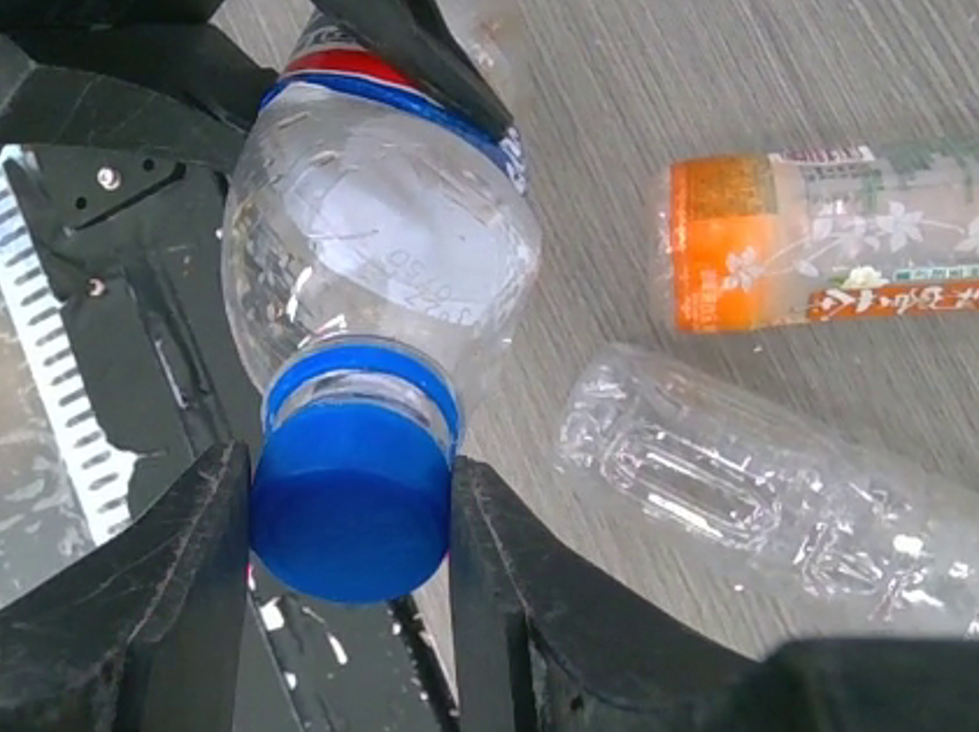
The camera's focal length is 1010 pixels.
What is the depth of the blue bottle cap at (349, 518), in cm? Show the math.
Physical span ≈ 3.0 cm
Endpoints: (346, 603), (354, 403)
Apparent span = √((354 − 346)² + (603 − 403)²) = 200 px
Distance = focal length × physical span / apparent span = 1010 × 3.0 / 200 = 15.2 cm
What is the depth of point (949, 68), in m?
0.378
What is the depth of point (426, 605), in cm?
43.6
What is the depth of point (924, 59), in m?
0.381
